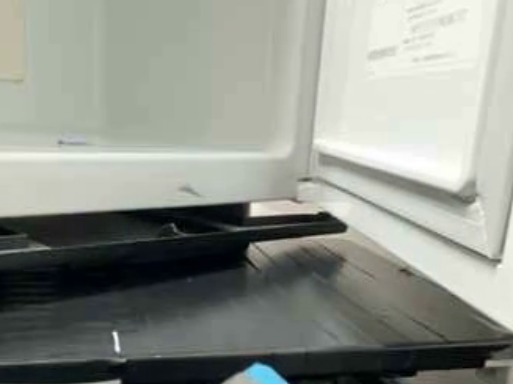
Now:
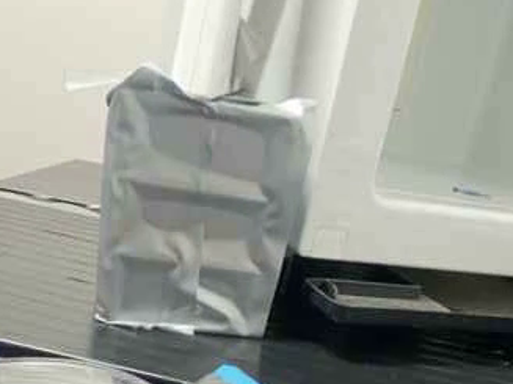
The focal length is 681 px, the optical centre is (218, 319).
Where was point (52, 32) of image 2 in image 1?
out of view
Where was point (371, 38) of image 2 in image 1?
out of view
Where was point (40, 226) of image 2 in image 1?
out of view
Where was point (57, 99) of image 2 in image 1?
out of view
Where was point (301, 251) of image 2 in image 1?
out of view
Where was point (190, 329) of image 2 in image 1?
out of view
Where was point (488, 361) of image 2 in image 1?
[100, 289]
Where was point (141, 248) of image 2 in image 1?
out of view
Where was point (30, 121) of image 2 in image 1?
out of view
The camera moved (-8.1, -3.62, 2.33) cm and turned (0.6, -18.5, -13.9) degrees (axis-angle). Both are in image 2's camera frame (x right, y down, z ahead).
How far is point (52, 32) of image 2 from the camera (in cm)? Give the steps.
Same point in image 1: out of view, so can't triangulate
Estimated depth: about 130.1 cm
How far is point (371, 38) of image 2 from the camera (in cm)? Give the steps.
Same point in image 1: out of view, so can't triangulate
Estimated depth: about 32.7 cm
